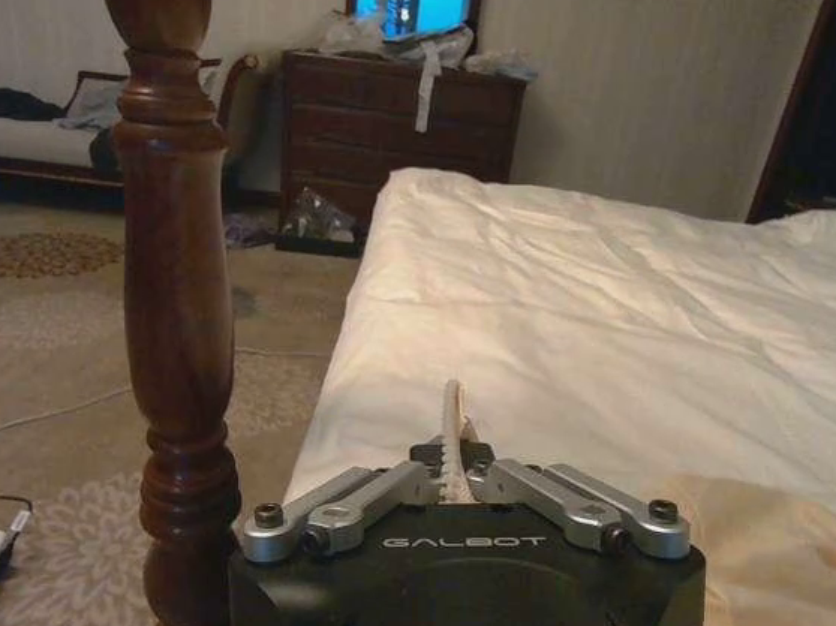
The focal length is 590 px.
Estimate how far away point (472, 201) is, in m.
1.375
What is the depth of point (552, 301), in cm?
80.9
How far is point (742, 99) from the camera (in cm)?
337.5
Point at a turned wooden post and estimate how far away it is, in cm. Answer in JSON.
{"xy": [170, 146], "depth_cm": 46.6}
